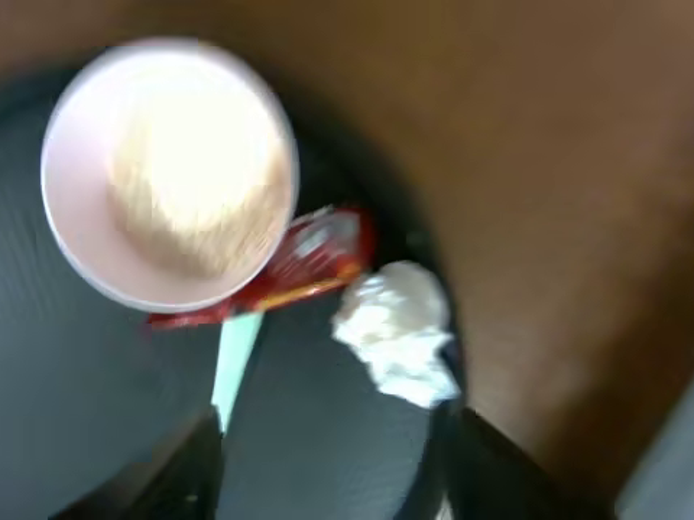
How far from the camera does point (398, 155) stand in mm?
259

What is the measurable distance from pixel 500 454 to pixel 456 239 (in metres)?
0.20

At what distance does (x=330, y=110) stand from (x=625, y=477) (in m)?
0.27

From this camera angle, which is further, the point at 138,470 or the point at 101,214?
the point at 101,214

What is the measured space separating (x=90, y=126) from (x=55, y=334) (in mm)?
129

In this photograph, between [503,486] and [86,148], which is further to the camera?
[86,148]

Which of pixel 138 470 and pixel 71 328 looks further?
pixel 71 328

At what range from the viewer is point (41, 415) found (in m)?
0.28

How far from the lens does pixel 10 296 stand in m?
0.27

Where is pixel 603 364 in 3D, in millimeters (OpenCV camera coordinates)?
(144, 59, 266)

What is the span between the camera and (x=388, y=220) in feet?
0.81

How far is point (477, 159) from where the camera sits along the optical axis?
0.845ft

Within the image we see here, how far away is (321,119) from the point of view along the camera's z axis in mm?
241

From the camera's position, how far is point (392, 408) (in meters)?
0.27

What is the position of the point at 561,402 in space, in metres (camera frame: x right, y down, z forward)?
(0.122, 0.081, 0.269)

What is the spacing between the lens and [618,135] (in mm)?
254

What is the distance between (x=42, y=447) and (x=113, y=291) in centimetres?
13.7

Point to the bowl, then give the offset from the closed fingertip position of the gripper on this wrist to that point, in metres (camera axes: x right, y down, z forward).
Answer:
(171, 174), offset (-0.092, -0.081, 0.155)
